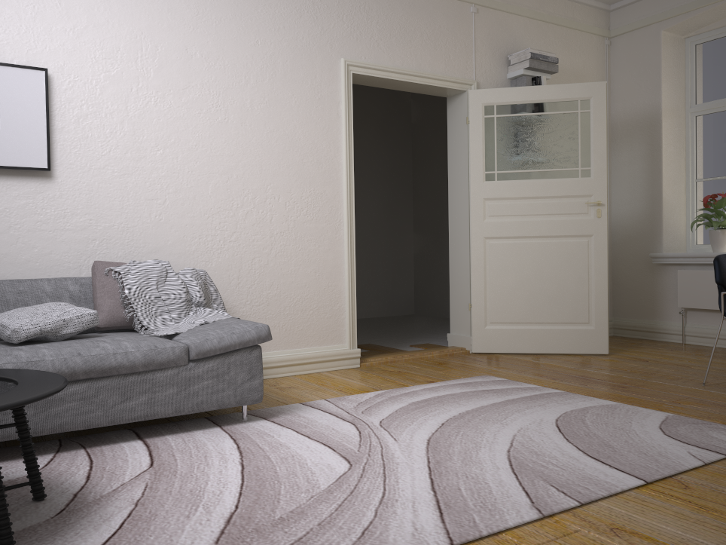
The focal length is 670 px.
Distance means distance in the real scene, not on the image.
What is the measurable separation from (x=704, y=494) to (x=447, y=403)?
1.59 m

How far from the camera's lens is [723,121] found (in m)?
5.89

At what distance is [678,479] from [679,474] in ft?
0.21

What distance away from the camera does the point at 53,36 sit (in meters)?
3.91

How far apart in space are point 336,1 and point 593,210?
99.8 inches

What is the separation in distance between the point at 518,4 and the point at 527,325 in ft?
9.16

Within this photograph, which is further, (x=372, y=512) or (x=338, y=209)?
(x=338, y=209)

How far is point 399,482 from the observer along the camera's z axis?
7.95 feet

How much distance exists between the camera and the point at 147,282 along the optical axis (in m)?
3.71

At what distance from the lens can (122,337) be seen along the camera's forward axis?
10.7 ft

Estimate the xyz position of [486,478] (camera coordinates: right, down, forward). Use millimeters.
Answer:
(456, 755, 2435)

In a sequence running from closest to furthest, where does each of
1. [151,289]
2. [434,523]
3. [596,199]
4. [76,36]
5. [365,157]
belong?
1. [434,523]
2. [151,289]
3. [76,36]
4. [596,199]
5. [365,157]

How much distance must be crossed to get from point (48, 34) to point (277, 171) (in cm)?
157

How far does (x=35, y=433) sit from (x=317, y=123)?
2810 mm

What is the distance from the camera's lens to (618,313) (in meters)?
6.43

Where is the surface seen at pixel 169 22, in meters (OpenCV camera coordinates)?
(-1.21, -1.57, 4.24)

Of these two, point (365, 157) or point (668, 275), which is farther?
point (365, 157)

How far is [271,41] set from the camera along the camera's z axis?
4597mm

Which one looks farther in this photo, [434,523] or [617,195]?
[617,195]

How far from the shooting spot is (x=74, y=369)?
9.51ft

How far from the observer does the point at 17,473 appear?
105 inches

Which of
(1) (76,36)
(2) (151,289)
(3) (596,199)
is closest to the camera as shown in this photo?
(2) (151,289)

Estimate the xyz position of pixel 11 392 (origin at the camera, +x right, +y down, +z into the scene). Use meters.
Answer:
(-1.06, 0.36, 2.06)
